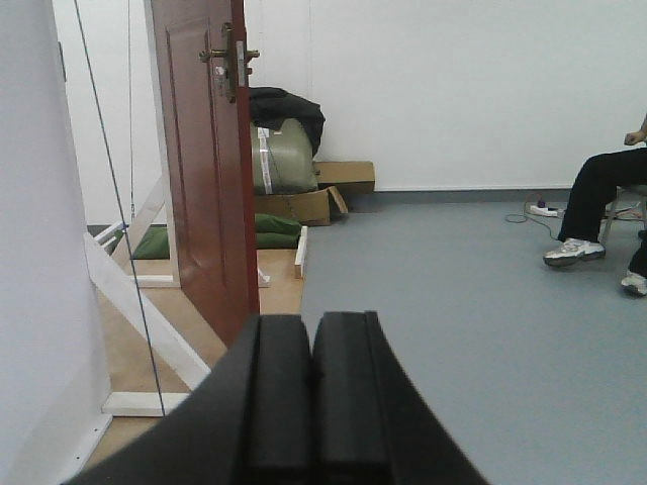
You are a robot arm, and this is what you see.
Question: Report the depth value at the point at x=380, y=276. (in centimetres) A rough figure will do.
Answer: 258 centimetres

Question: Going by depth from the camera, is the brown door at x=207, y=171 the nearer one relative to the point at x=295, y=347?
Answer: no

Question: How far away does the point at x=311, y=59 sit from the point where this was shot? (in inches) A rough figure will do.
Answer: 143 inches

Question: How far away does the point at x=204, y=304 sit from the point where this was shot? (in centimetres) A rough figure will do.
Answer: 213 centimetres

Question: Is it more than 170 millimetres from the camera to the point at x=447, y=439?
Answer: no

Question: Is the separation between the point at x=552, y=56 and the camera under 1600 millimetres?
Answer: no

